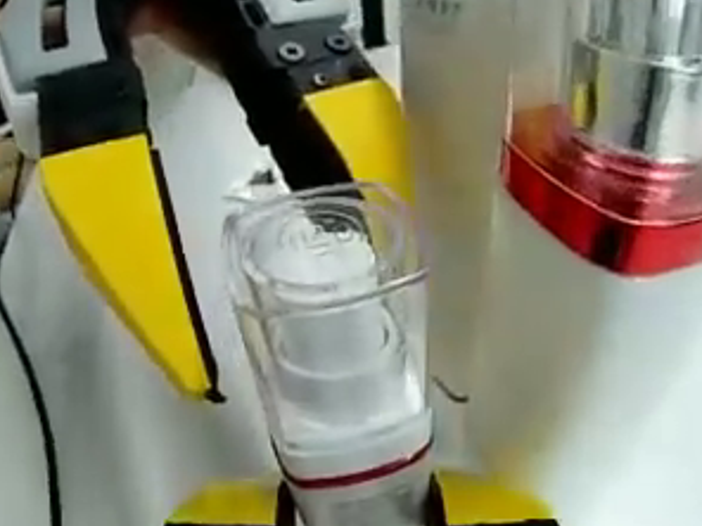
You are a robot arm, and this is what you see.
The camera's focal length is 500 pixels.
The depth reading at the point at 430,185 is 5 inches.
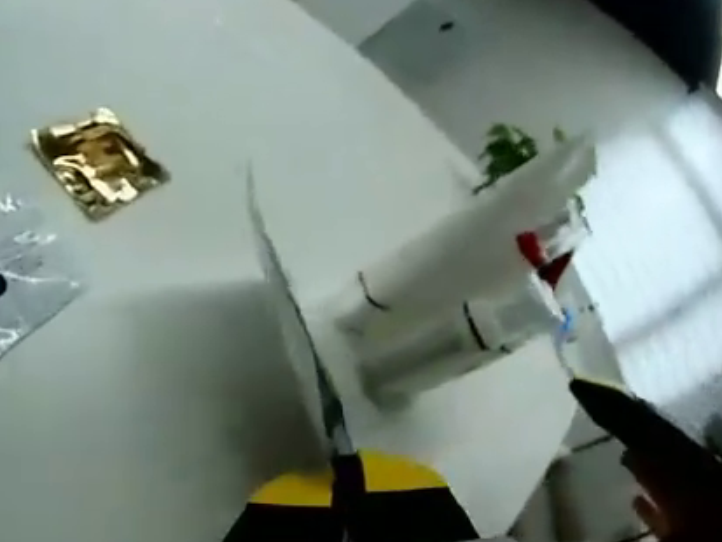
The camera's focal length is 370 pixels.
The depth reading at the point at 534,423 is 19 inches.
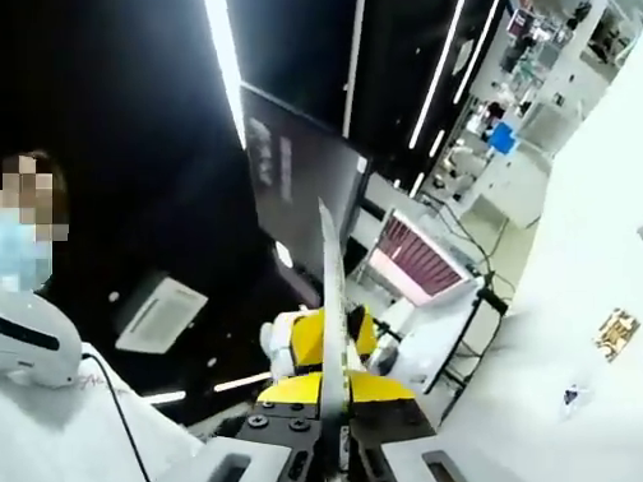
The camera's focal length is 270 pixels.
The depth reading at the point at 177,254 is 93 inches.
